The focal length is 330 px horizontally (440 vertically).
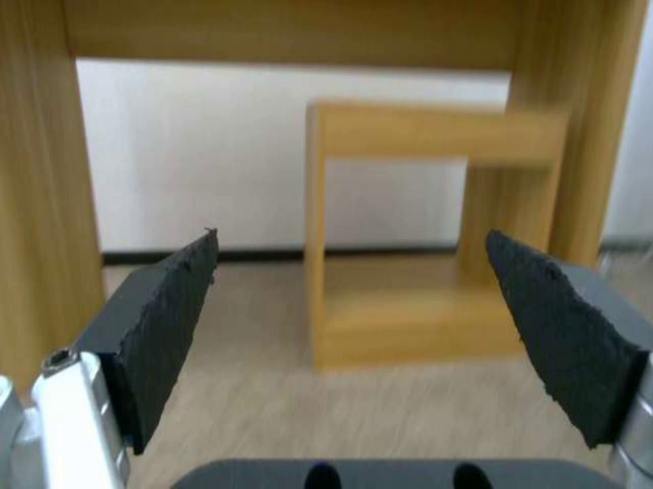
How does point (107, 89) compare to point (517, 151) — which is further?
point (107, 89)

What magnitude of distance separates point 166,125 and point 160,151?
0.252ft

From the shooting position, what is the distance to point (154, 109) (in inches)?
45.88

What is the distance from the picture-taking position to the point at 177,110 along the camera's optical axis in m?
1.18

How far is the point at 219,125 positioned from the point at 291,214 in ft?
1.17

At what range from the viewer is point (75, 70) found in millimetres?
920

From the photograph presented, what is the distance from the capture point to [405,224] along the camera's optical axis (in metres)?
1.33

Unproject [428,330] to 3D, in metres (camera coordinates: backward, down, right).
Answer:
(-0.757, 0.148, 0.232)

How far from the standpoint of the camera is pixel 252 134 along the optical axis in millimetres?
1216

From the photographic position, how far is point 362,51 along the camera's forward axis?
2.997ft

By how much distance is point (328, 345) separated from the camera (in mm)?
737

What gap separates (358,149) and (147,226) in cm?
95.4

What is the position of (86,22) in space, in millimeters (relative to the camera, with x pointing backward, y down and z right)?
(-857, -436, -632)

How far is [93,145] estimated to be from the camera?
1.17 m

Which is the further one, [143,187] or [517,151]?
[143,187]

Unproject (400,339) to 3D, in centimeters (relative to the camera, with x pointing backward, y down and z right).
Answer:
(-75.2, 16.2, 16.7)

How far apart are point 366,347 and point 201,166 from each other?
82.7 cm

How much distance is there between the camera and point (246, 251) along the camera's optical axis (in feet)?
4.27

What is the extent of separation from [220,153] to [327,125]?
2.348ft

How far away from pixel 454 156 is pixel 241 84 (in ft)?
2.67

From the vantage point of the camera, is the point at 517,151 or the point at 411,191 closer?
the point at 517,151
